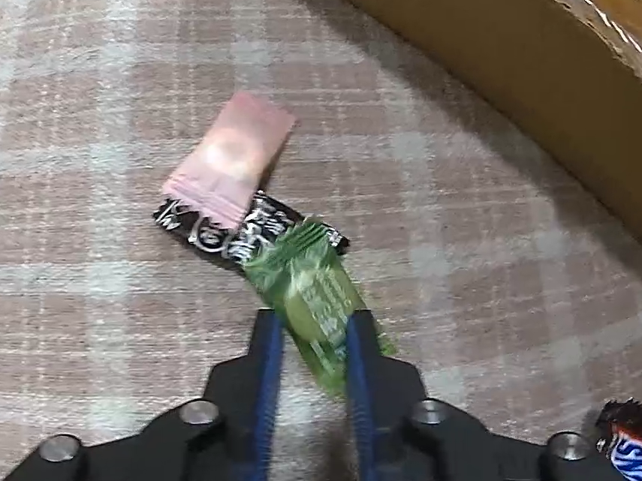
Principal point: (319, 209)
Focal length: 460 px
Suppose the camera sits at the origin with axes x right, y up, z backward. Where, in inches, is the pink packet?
(-0.9, 0.5, -5.0)

